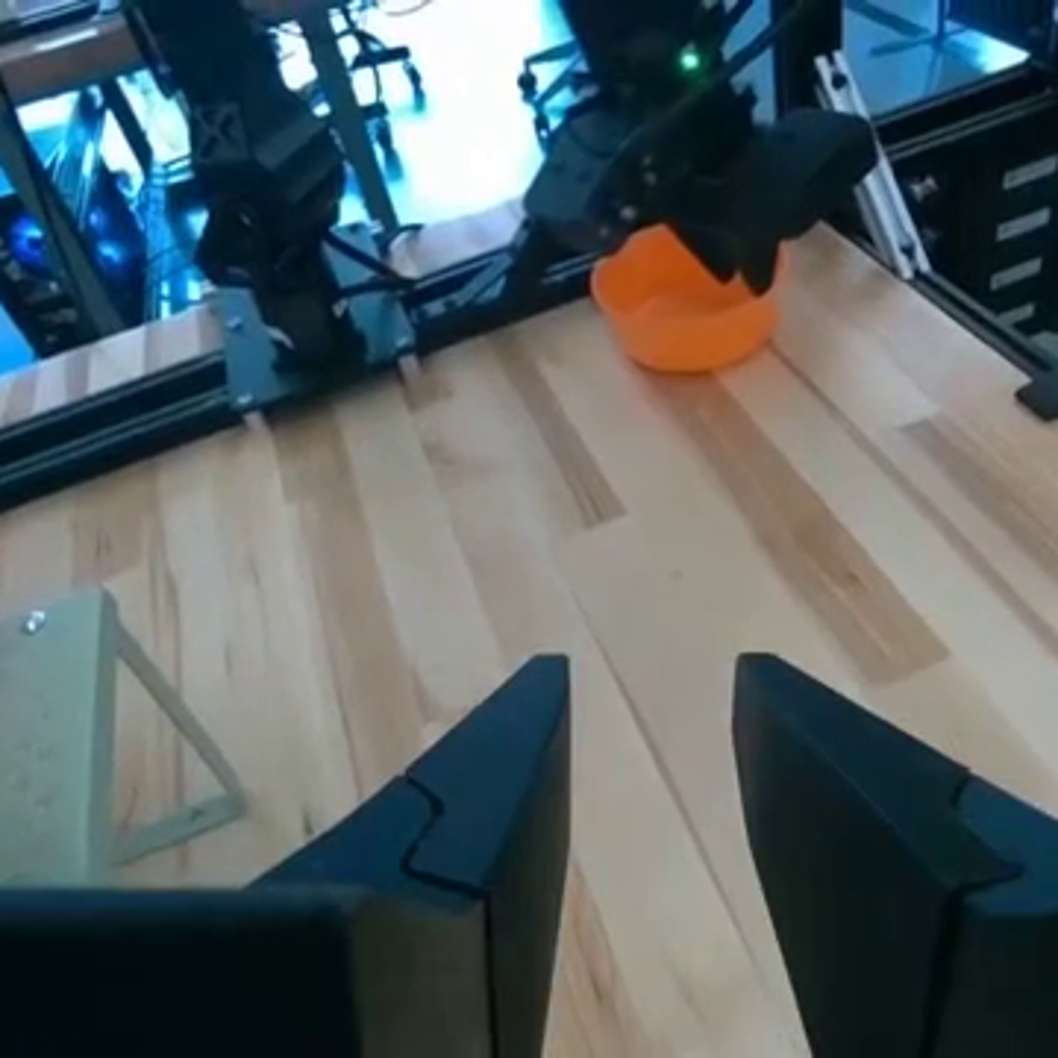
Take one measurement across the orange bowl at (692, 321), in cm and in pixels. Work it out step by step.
Actual size ≈ 11.5 cm
Edges: (593, 287), (778, 319)
Apparent size = sqrt((778 - 593)^2 + (319 - 287)^2) = 188 px
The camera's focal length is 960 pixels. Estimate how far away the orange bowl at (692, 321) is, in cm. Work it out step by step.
Depth = focal length * actual size / apparent size = 960 * 11.5 / 188 = 58.7 cm
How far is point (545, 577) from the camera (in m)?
0.48
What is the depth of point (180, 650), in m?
0.49
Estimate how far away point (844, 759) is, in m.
0.08
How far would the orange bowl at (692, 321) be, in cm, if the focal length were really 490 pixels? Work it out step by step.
Depth = focal length * actual size / apparent size = 490 * 11.5 / 188 = 30.0 cm
